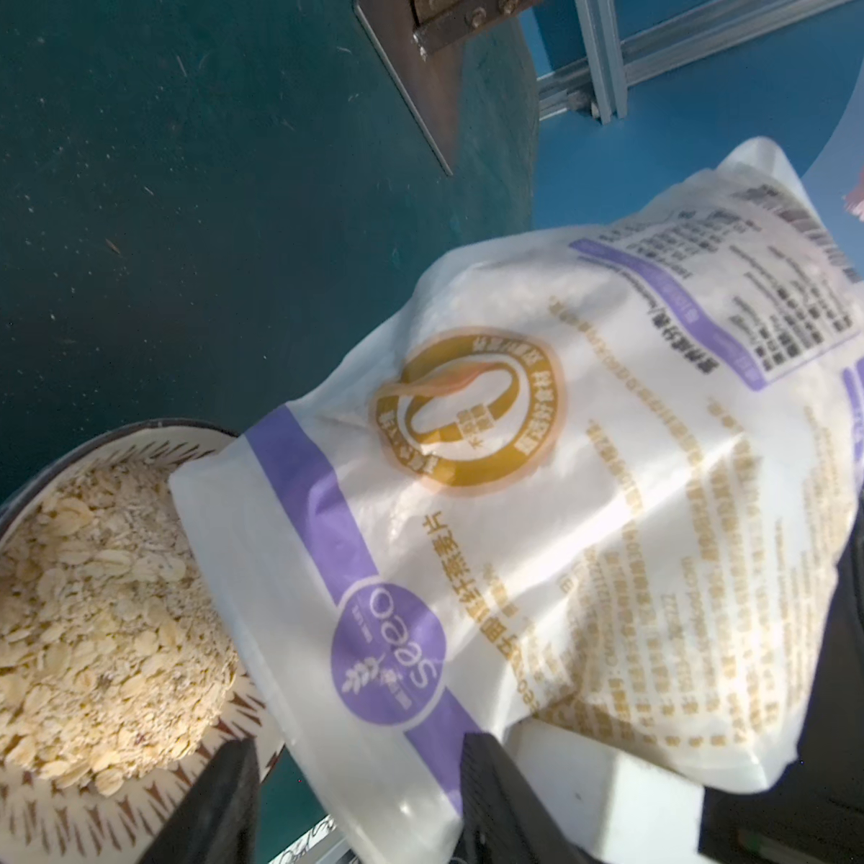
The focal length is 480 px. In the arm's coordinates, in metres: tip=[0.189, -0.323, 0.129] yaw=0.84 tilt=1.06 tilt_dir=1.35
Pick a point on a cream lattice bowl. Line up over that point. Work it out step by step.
Cream lattice bowl: pixel (22, 820)
Where the gripper would land: (141, 658)
Error right in the image ≈ -0.028 m
Error up in the image ≈ -0.028 m
Image right, in the arm's axes = (cos(yaw), sin(yaw)) = (cos(0.84), sin(0.84)) = (0.667, 0.745)
Image up, in the arm's axes = (-sin(yaw), cos(yaw)) = (-0.745, 0.667)
Move = error right × image right + error up × image up = -0.028 × (0.667, 0.745) + (-0.028) × (-0.745, 0.667) = (0.002, -0.040) m
New position = tip + move = (0.189, -0.323) + (0.002, -0.040) = (0.191, -0.363) m
Distance to move = √(0.002² + (-0.040)²) = 0.040 m
Lined up to begin with (within 0.02 m)? 0.040 ≥ 0.02, so no
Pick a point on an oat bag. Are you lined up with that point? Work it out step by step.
Oat bag: pixel (541, 517)
Where the gripper would land: (141, 658)
Error right in the image ≈ 0.027 m
Error up in the image ≈ 0.040 m
Image right, in the arm's axes = (cos(yaw), sin(yaw)) = (cos(0.84), sin(0.84)) = (0.667, 0.745)
Image up, in the arm's axes = (-sin(yaw), cos(yaw)) = (-0.745, 0.667)
Move = error right × image right + error up × image up = 0.027 × (0.667, 0.745) + 0.040 × (-0.745, 0.667) = (-0.012, 0.047) m
New position = tip + move = (0.189, -0.323) + (-0.012, 0.047) = (0.177, -0.276) m
Distance to move = √((-0.012)² + 0.047²) = 0.049 m
Lined up (within 0.02 m)? 0.049 ≥ 0.02, so no
